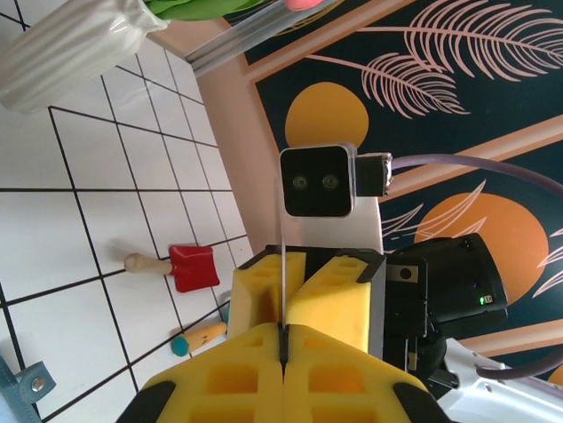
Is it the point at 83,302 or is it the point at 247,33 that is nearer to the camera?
the point at 83,302

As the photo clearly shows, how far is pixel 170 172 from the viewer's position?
0.56 metres

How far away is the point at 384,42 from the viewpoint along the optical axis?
27.94 inches

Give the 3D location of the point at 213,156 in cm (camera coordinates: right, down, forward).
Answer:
(-14.0, -11.3, 72.6)

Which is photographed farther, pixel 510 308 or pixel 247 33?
pixel 247 33

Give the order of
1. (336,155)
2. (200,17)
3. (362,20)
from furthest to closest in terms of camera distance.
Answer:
(362,20), (200,17), (336,155)

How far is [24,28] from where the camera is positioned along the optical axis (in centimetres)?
39.3

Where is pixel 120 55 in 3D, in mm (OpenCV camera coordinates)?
(-145, -140, 314)

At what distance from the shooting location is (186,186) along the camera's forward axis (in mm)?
596

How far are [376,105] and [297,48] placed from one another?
0.21 m

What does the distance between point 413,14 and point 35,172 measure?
70.3 cm

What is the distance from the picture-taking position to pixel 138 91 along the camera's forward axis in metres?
0.56

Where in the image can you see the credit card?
(283, 267)

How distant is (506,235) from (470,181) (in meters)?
0.12

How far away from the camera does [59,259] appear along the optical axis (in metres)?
0.34

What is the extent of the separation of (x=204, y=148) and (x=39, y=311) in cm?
45.3

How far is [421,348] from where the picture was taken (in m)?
0.26

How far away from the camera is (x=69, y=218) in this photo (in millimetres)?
365
